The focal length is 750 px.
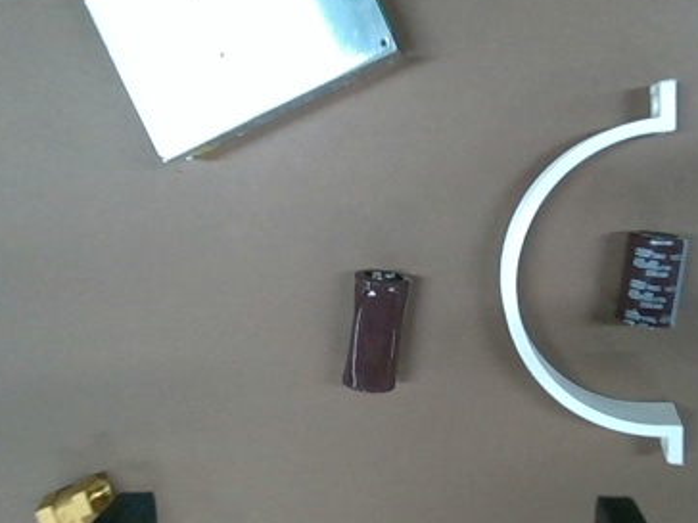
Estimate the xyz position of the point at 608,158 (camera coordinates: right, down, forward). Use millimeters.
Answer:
(137, -55, 380)

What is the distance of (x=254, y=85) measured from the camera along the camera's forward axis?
36.5 centimetres

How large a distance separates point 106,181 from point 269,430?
16.8 centimetres

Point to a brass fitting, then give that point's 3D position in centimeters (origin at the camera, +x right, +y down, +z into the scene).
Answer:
(69, 508), at (-15.9, 14.2, 44.2)

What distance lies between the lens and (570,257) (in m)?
0.393

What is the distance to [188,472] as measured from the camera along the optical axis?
44.9cm

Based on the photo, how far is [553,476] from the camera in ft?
1.362

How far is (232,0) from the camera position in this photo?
360 millimetres

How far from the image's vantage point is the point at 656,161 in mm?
377

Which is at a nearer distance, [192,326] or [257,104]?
[257,104]

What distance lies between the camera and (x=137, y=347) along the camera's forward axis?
44.0 centimetres

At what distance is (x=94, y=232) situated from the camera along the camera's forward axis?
0.432 meters

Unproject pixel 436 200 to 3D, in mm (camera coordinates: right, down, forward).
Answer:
(47, -33, 399)

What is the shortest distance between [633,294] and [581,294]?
0.117 ft

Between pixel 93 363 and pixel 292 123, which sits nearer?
pixel 292 123

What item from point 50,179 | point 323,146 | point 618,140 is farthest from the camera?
point 50,179

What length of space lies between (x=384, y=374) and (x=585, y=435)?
0.121m

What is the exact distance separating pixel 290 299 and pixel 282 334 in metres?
0.021
